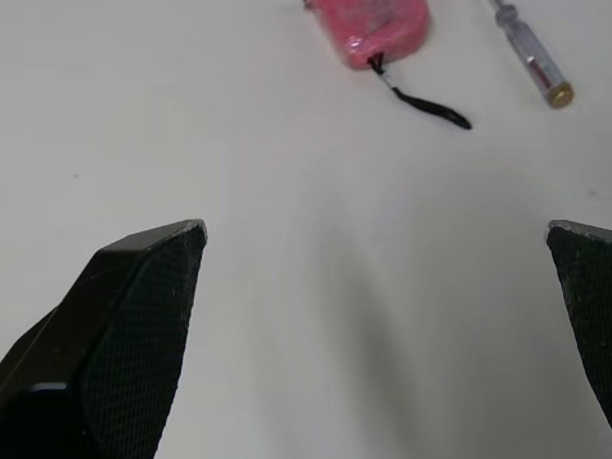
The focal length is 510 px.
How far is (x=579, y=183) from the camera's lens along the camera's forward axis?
230 mm

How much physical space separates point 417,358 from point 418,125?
4.56 inches

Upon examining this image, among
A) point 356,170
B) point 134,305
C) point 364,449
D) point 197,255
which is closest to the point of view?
point 134,305

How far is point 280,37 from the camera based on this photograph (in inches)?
11.33

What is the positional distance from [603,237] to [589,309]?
0.013m

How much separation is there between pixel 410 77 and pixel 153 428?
0.234 meters

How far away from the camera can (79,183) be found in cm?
25.9

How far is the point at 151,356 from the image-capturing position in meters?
0.076

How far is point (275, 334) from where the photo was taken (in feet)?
0.712

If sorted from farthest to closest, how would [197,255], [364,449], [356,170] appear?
[356,170]
[364,449]
[197,255]

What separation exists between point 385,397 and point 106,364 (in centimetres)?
16.0

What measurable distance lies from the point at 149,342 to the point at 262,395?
141 millimetres

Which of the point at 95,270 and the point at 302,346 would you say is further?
the point at 302,346

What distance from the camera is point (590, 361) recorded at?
8.4 cm

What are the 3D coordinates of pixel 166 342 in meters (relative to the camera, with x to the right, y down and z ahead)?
(-0.022, 0.018, 0.082)

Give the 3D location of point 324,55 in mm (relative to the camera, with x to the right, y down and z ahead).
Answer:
(11, -98, 279)

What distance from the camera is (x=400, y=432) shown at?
0.199 metres

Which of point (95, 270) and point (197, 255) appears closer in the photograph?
point (95, 270)

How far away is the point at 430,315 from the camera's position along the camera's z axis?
0.704 ft

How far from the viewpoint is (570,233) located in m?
0.092

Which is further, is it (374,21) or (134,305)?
(374,21)

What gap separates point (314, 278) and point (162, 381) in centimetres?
14.9

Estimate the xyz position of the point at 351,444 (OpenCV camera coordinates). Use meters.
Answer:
(0.018, 0.083, 0.199)
